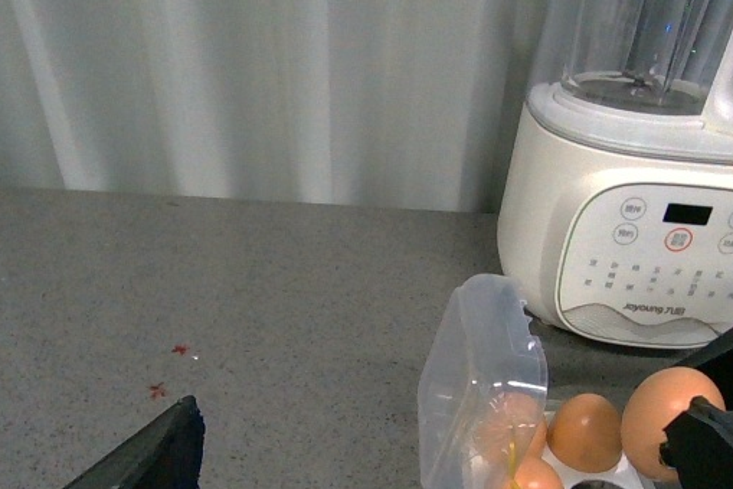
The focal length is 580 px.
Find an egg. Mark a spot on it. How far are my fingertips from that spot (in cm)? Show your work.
Where the fingertips would meet: at (435, 419), depth ≈ 10.2 cm
Egg: at (585, 446), depth ≈ 31.9 cm
Ahead = object depth - fingertip depth = 31.9 - 10.2 = 21.7 cm
Right of the fingertips ≈ 10.3 cm
Down from the fingertips ≈ 6.1 cm
Distance = sqrt(ahead^2 + right^2 + down^2) = sqrt(21.7^2 + 10.3^2 + 6.1^2) = 24.8 cm
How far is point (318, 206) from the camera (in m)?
0.706
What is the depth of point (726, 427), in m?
0.088
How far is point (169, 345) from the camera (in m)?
0.450
